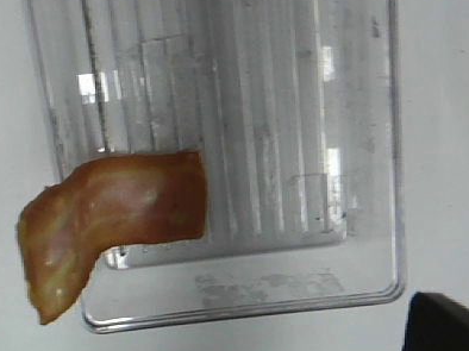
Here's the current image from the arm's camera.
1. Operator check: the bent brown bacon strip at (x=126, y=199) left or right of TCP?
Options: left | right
left
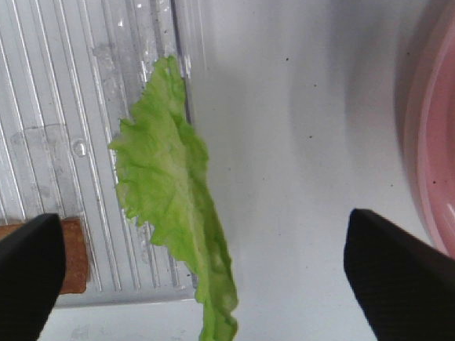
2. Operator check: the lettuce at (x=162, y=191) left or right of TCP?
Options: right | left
left
